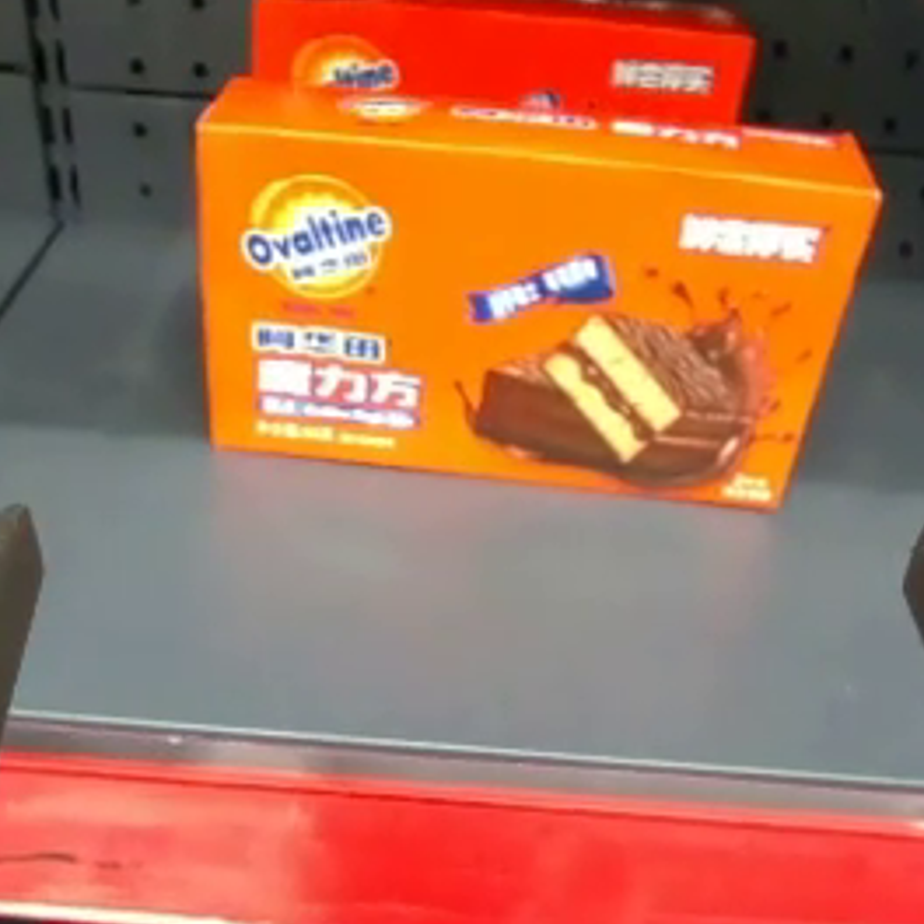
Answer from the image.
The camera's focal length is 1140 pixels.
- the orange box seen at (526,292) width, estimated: 0.09 m
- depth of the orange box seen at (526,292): 0.28 m
